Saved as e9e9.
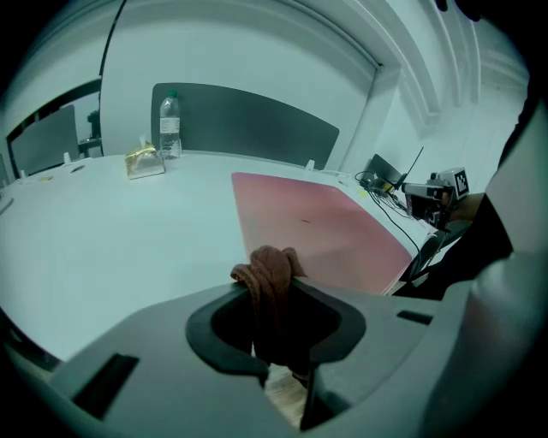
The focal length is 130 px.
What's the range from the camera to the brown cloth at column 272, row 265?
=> 9.5cm.
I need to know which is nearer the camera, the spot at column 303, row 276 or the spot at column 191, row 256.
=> The spot at column 303, row 276.
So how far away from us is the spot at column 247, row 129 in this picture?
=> 42.8cm.
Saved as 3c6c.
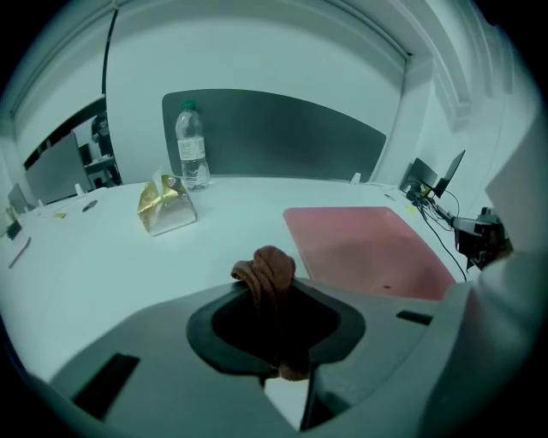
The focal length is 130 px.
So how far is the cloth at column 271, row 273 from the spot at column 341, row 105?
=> 84.0cm.
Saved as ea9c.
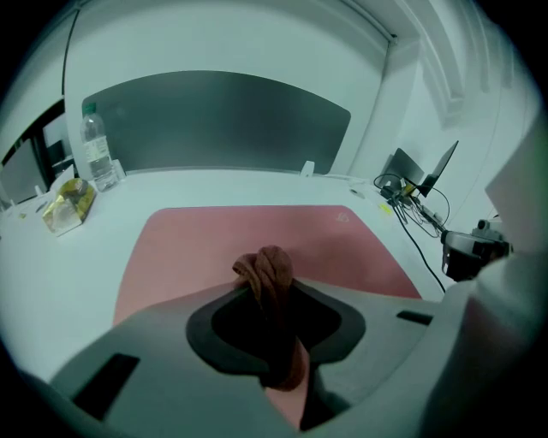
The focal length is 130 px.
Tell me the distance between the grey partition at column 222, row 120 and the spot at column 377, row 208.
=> 54.7cm.
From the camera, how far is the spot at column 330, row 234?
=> 22.7cm.
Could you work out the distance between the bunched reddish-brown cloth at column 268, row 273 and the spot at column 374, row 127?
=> 99.6cm.
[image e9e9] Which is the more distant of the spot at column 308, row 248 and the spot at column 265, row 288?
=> The spot at column 308, row 248.
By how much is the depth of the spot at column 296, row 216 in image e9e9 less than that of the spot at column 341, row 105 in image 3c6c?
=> 24.9cm.
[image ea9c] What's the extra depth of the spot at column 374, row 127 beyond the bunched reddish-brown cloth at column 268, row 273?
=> 47.8cm.
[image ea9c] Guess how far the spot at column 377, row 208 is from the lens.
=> 38.9cm.
